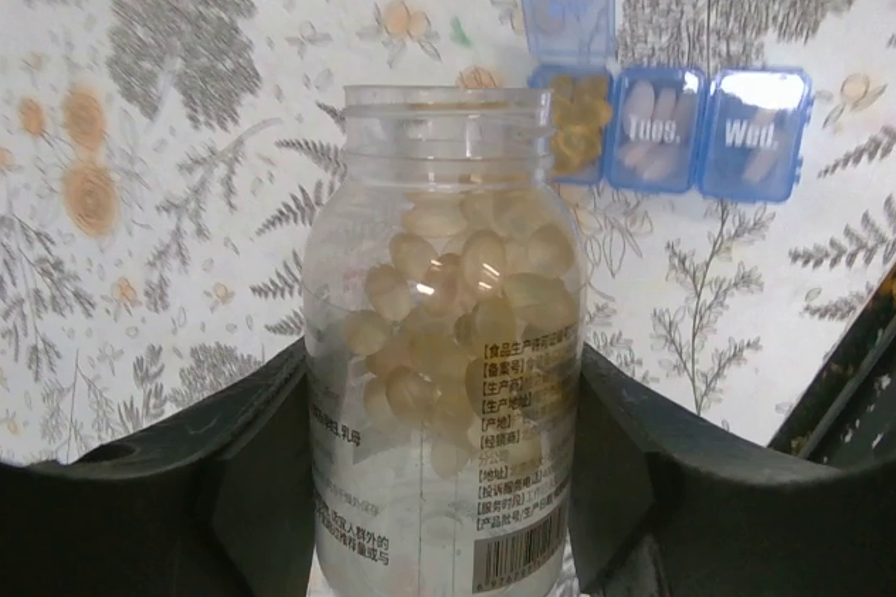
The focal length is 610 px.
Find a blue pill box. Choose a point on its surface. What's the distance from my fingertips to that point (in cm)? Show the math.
Where the fingertips would meet: pixel (443, 341), depth ≈ 14.9 cm
Blue pill box: pixel (760, 98), depth ≈ 18.2 cm
Ahead = object depth - fingertip depth = 18.2 - 14.9 = 3.3 cm
Right of the fingertips ≈ 9.5 cm
Down from the fingertips ≈ -6.9 cm
Straight-line distance = √(ahead² + right² + down²) = √(3.3² + 9.5² + (-6.9)²) = 12.2 cm
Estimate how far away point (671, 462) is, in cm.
7.0
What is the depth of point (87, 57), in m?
0.30
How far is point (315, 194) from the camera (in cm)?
27.0
